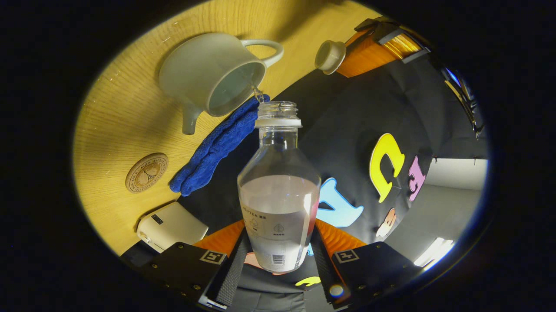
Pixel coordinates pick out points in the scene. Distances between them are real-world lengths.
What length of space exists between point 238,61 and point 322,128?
1.468ft

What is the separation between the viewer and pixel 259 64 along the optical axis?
0.256 feet

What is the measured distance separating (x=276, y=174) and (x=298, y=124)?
3.9 cm

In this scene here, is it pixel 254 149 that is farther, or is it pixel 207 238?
pixel 254 149

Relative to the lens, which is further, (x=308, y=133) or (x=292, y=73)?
(x=308, y=133)

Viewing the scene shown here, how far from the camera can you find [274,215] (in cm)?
7.6

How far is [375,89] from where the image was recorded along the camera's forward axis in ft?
1.47

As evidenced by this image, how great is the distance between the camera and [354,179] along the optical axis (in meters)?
0.49

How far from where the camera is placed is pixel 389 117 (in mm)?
502

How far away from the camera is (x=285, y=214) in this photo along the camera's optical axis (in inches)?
2.99

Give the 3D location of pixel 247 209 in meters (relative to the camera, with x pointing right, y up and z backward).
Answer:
(-0.021, -0.037, -0.084)

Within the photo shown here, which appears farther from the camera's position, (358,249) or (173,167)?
(173,167)

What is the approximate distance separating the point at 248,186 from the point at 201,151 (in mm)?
247

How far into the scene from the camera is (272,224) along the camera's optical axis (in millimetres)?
78

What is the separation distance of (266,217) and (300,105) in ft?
1.54

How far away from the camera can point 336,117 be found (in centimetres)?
47.7

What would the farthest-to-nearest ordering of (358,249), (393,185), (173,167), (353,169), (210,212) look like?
(393,185), (353,169), (210,212), (173,167), (358,249)

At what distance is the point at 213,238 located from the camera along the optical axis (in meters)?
0.09

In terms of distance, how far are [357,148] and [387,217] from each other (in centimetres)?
58.8

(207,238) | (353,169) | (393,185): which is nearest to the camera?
(207,238)

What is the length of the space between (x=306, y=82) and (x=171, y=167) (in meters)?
0.56

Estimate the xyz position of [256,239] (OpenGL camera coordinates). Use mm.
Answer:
(-17, -71, -91)

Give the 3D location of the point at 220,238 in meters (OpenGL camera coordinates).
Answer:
(-0.048, -0.075, -0.089)
